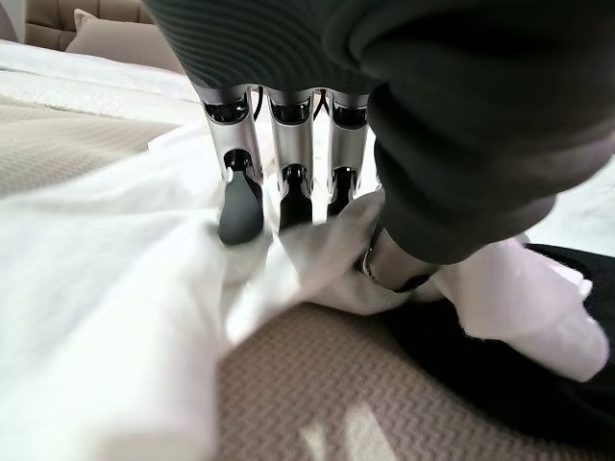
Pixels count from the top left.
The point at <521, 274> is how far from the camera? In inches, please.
3.2
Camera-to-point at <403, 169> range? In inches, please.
2.4
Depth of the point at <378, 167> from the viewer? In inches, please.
2.8
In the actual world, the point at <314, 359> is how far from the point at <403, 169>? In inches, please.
2.3
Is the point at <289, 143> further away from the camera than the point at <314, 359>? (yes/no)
yes
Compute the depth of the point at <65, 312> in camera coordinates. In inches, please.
3.7
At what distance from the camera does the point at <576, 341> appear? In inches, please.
3.2
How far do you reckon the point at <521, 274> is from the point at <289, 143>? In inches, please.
3.6
